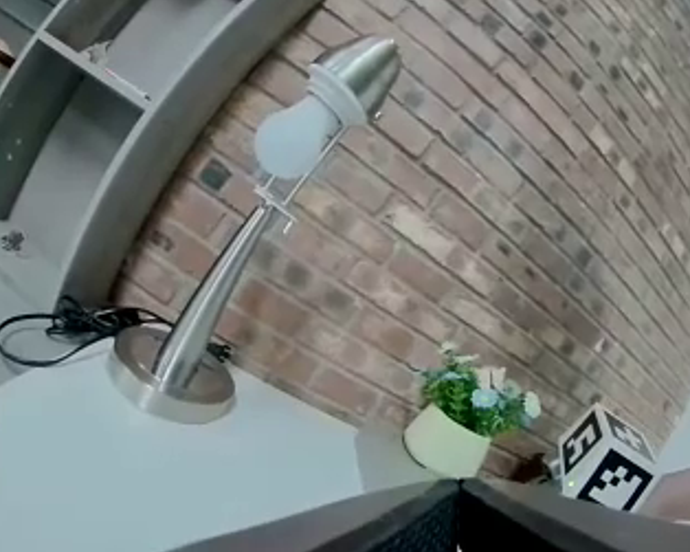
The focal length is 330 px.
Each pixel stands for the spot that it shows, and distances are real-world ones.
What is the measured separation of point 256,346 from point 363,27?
1.817ft

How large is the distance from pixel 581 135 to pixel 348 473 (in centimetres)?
75.2

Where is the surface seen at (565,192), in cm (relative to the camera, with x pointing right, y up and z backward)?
(42.0, 18.1, -55.5)

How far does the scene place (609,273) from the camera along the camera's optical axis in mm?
571

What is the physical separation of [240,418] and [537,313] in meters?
0.54

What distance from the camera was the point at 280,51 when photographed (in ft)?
1.71

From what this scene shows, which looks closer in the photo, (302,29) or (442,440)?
(442,440)

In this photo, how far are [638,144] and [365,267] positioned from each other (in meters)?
0.69

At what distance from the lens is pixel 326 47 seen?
0.52 m

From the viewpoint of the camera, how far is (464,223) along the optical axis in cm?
54.9

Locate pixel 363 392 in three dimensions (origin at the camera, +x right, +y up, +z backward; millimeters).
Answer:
(26, -199, -558)

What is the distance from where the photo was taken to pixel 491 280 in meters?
0.56

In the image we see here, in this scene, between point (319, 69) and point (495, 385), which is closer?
point (319, 69)

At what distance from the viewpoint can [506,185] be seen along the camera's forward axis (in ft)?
1.80

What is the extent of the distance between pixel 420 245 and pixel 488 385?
0.26m

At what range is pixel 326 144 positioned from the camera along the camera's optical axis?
25.5cm

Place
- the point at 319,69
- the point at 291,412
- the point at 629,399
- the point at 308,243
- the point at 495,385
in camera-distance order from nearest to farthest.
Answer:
the point at 319,69
the point at 495,385
the point at 291,412
the point at 308,243
the point at 629,399

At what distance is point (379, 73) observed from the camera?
0.23 meters

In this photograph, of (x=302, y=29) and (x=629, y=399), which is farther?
(x=629, y=399)

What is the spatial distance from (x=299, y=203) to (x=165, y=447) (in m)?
0.38

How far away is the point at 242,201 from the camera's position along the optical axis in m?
0.53

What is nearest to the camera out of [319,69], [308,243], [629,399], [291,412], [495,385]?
[319,69]

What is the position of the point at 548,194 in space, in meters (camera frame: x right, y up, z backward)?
(0.376, 0.170, -0.553)
